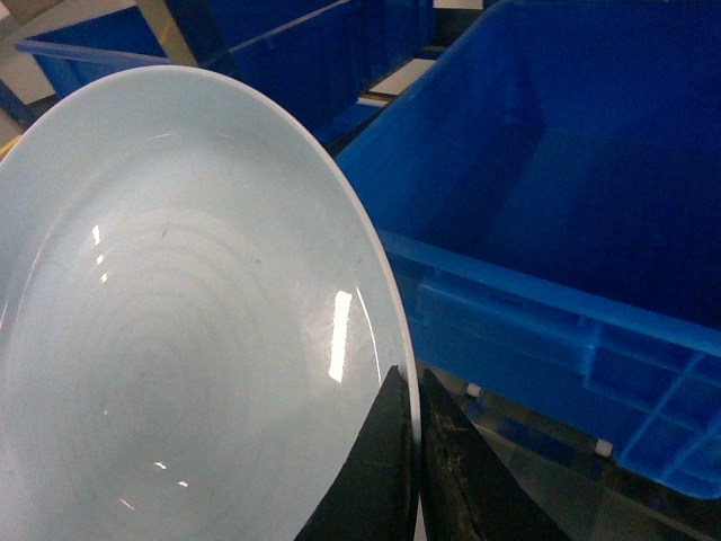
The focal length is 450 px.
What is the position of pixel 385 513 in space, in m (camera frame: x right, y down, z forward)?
(0.002, 0.032, 0.062)

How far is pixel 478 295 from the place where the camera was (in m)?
0.268

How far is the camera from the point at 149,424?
135 millimetres

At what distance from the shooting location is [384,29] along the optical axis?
0.828 meters

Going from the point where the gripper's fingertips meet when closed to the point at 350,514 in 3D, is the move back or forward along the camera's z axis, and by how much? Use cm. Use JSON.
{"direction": "back", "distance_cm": 3.9}

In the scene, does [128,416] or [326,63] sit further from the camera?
[326,63]

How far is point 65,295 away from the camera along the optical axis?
0.151 metres

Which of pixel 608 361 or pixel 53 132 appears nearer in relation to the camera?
pixel 53 132

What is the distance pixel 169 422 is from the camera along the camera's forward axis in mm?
132

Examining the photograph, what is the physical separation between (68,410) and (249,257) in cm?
8.3

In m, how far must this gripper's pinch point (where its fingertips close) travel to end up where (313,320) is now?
0.029

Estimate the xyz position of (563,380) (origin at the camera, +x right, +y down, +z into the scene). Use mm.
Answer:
(122, 61, 281)

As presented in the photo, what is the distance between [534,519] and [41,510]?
0.150 metres

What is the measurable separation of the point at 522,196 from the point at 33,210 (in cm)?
51.0

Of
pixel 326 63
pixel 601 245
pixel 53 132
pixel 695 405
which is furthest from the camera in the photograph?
pixel 326 63

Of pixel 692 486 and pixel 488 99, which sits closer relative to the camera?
pixel 692 486

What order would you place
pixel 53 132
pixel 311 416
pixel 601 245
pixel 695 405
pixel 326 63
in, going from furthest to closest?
1. pixel 326 63
2. pixel 601 245
3. pixel 695 405
4. pixel 53 132
5. pixel 311 416

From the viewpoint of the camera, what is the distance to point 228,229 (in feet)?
0.419

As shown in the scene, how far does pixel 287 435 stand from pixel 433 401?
0.159ft

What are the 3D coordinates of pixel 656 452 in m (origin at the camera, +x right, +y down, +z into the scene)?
(0.177, 0.105, 0.277)

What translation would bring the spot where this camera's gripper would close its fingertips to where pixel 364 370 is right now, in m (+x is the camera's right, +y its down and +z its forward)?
(-0.010, -0.003, 0.003)

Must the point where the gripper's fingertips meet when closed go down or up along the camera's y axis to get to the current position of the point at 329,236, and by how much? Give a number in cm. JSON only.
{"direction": "up", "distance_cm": 3.4}

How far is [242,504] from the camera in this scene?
0.383ft

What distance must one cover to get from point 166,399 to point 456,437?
95 mm

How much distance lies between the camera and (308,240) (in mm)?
113

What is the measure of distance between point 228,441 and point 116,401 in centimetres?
4.6

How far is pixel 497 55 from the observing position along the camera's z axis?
53.0 centimetres
